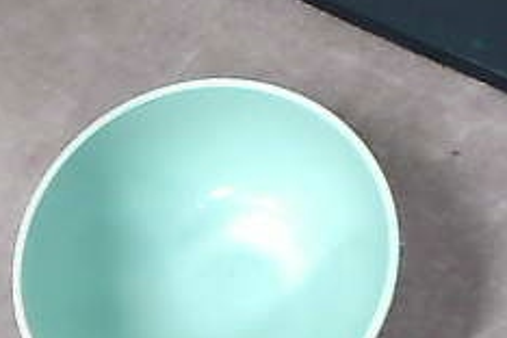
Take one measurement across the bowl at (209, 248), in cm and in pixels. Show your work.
True size: about 12.0 cm
Opposite edges: (14, 263), (397, 263)
Size in the image = 397 - 14 = 383 px
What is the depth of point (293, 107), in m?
0.316
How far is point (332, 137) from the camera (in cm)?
31.4
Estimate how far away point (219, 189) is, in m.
0.350
